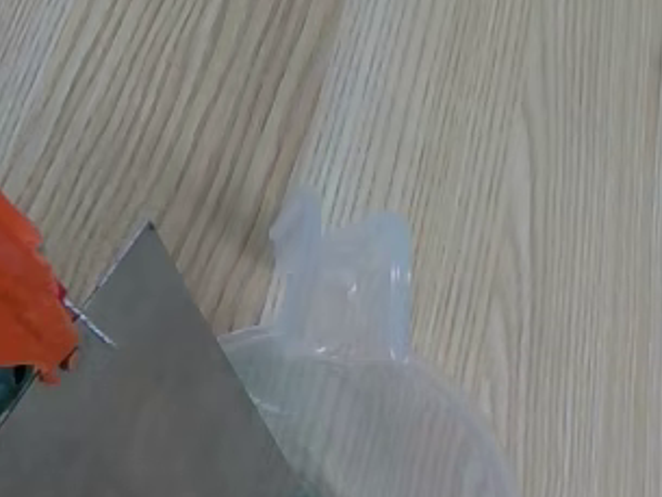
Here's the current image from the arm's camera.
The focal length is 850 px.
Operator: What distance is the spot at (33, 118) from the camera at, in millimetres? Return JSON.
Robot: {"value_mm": 274}
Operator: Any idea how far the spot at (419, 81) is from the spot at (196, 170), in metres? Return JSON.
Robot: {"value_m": 0.092}
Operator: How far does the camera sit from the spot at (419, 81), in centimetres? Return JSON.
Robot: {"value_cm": 31.8}
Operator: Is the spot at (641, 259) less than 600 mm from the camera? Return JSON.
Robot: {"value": true}
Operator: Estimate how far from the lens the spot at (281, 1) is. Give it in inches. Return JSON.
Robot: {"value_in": 12.3}
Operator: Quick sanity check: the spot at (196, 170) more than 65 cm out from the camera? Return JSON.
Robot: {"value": false}
